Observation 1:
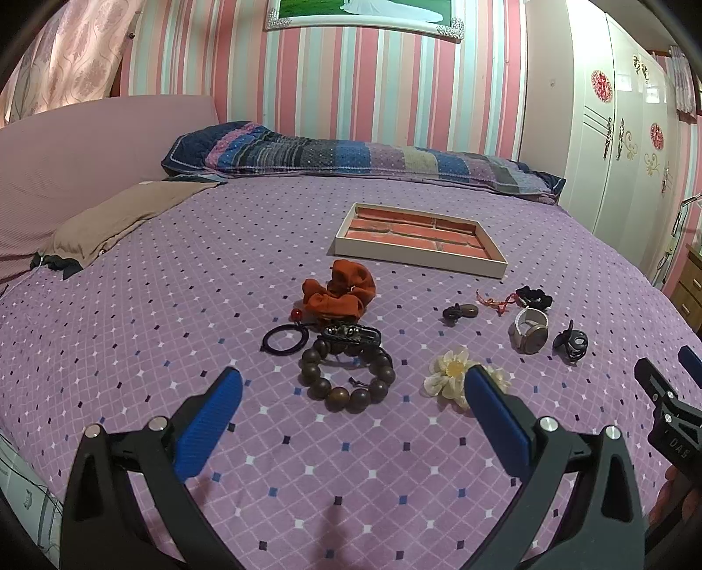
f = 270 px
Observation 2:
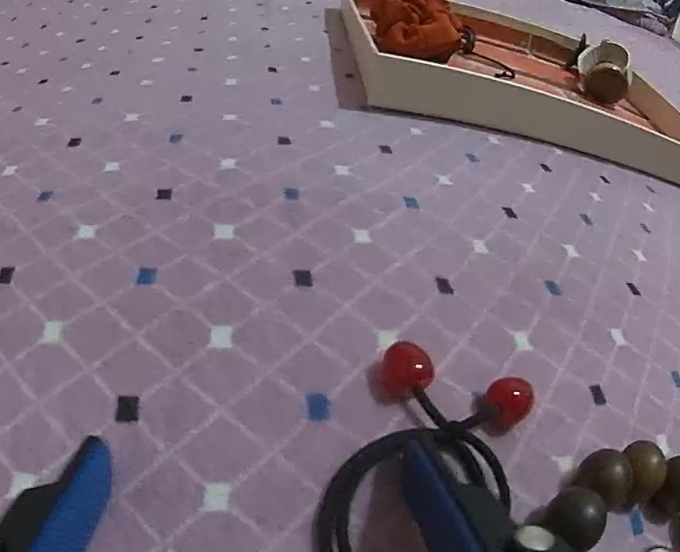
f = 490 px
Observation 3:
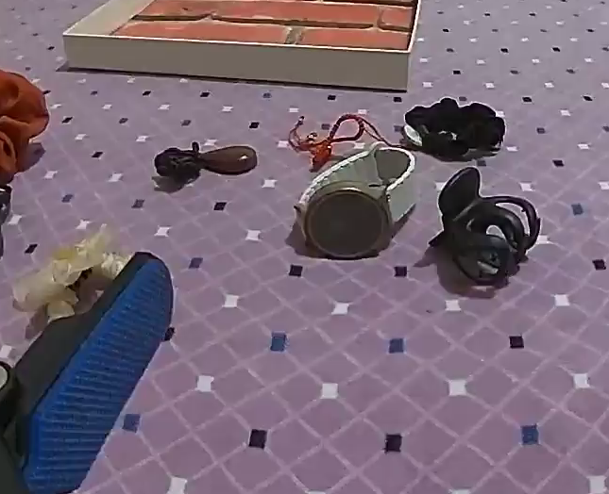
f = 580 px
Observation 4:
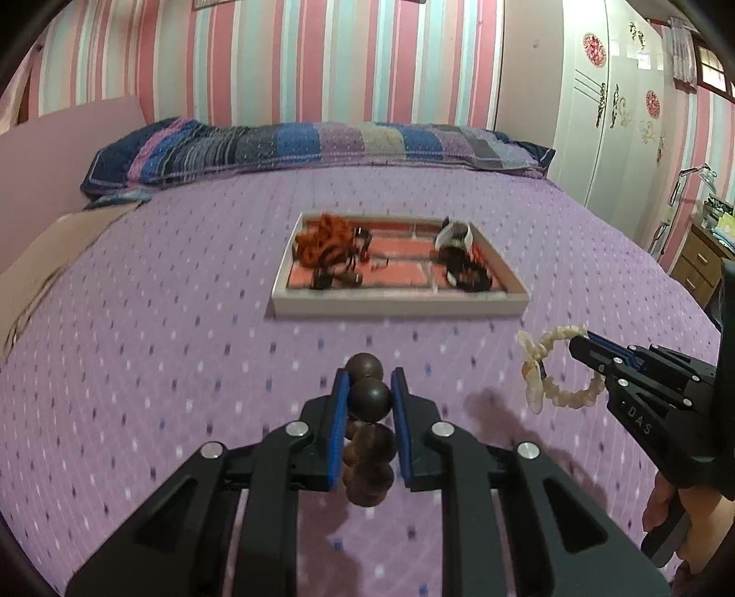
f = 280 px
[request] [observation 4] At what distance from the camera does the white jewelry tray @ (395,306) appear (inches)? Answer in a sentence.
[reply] The depth of the white jewelry tray @ (395,306) is 12.8 in.
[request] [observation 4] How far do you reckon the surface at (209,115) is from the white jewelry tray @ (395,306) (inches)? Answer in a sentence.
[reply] A string stretched from the surface at (209,115) to the white jewelry tray @ (395,306) would measure 66.4 in.
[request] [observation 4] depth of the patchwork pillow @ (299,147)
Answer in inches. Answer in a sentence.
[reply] The distance from the camera to the patchwork pillow @ (299,147) comes out to 35.7 in.
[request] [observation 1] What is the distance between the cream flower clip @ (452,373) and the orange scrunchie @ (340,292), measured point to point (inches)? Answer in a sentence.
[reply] The actual distance between the cream flower clip @ (452,373) and the orange scrunchie @ (340,292) is close to 6.7 in.
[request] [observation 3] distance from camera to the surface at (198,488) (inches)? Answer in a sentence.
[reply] The camera depth at the surface at (198,488) is 8.5 in.
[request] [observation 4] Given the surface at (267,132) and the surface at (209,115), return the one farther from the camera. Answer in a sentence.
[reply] Of the two, the surface at (267,132) and the surface at (209,115), the farther is the surface at (209,115).
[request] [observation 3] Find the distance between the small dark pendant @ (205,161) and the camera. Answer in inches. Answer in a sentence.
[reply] Relative to the camera, the small dark pendant @ (205,161) sits at a depth of 14.7 in.
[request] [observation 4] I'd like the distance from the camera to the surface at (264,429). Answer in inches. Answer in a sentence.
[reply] The distance between the lens and the surface at (264,429) is 8.5 in.
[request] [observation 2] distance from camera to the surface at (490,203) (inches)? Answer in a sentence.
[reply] The camera depth at the surface at (490,203) is 9.1 in.
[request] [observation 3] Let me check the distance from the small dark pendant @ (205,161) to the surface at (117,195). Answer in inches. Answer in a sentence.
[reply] The straight-line distance between the small dark pendant @ (205,161) and the surface at (117,195) is 2.4 in.
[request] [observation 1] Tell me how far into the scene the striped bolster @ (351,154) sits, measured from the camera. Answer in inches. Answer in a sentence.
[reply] Relative to the camera, the striped bolster @ (351,154) sits at a depth of 45.4 in.
